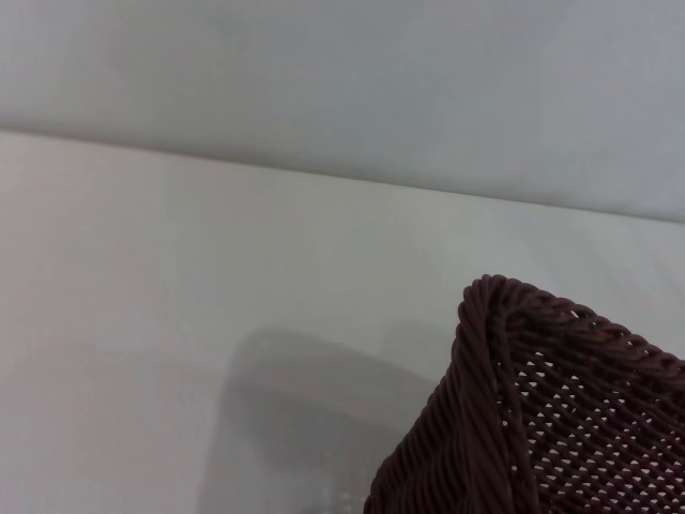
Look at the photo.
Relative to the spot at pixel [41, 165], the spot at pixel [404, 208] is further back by 15.7 cm.
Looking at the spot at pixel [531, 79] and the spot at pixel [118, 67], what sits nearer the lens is the spot at pixel [118, 67].
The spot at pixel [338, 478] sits 33.7 cm from the camera.
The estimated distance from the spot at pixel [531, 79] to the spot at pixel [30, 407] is 38.7 cm.
